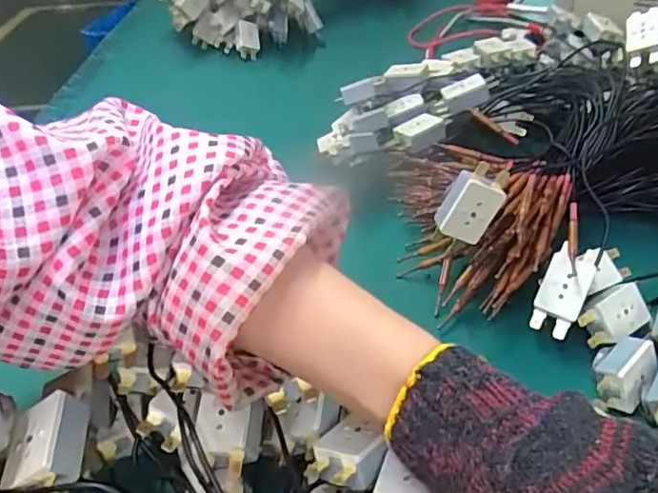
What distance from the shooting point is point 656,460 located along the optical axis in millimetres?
175

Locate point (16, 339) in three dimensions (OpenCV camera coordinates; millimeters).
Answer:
(-132, 39, 252)

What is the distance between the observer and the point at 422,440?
20.7 cm

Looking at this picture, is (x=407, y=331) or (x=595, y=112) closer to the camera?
(x=407, y=331)

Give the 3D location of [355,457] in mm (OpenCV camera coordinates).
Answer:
(12, 92, 251)

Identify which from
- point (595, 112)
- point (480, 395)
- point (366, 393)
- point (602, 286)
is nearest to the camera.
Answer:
point (480, 395)

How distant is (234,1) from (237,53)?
0.07m

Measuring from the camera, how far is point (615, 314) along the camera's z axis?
13.83 inches

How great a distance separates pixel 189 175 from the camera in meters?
0.25

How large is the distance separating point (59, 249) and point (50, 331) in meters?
0.04

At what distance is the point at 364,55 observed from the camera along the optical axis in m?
0.82

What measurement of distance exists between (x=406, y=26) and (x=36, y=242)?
78.8cm

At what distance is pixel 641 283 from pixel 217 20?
0.61 meters

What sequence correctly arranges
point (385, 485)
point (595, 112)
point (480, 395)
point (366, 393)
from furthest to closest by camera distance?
1. point (595, 112)
2. point (385, 485)
3. point (366, 393)
4. point (480, 395)

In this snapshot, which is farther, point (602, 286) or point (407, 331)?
point (602, 286)

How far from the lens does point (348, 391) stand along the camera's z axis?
0.23m

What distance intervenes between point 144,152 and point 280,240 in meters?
0.09

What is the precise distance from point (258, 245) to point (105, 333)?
0.08 m

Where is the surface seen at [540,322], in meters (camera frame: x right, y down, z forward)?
(0.136, 0.049, 0.363)

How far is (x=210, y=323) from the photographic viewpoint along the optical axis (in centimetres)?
22.4

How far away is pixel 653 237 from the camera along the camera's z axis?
0.44 m

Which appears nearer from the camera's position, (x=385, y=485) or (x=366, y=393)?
(x=366, y=393)

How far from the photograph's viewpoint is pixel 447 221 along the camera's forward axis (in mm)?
344
